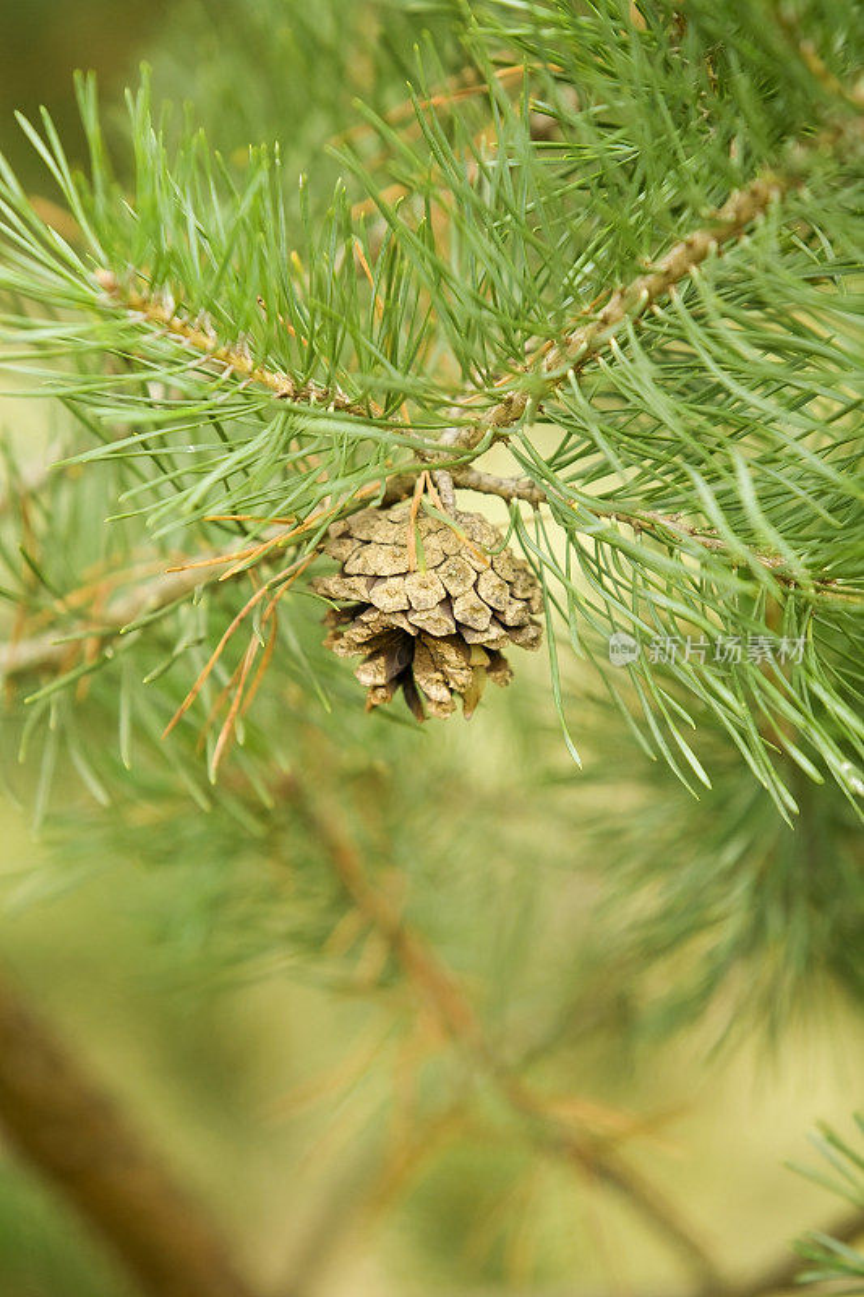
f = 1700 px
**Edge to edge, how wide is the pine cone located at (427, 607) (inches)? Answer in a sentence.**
My estimate is 1.8 in.

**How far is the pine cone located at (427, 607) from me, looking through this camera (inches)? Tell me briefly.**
12.8 in from the camera.

